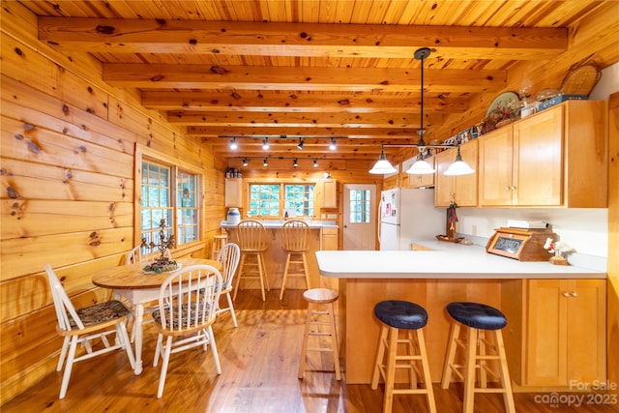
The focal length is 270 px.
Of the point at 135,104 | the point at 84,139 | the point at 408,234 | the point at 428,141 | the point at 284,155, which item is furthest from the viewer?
the point at 284,155

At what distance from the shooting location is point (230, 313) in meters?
3.00

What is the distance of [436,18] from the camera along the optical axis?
1771mm

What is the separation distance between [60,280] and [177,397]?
119 centimetres

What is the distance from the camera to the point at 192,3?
165cm

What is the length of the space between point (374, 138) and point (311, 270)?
7.93 feet

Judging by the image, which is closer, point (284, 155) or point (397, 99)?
point (397, 99)

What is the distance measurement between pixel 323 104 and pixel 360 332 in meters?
2.29

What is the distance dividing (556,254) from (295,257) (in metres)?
2.95

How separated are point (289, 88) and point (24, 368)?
2878mm

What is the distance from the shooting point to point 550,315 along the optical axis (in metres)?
1.68

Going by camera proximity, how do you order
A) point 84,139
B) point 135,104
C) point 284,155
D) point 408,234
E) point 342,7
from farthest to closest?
point 284,155
point 408,234
point 135,104
point 84,139
point 342,7

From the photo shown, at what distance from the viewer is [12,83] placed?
5.35 feet

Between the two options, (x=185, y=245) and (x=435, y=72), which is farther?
(x=185, y=245)

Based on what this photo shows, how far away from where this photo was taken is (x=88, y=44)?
1.83 metres

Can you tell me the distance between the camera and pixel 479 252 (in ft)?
7.89

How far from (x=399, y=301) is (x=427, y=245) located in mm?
1336

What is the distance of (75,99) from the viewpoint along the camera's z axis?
2088 millimetres

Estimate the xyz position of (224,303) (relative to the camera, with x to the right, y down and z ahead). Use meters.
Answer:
(-1.08, 1.23, 3.38)

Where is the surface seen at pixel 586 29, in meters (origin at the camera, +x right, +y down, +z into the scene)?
(1.86, -1.19, 1.78)

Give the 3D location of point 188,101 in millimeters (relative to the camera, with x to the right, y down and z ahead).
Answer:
(-1341, -1164, 2930)

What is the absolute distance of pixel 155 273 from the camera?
210 centimetres

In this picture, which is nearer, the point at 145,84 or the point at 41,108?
the point at 41,108
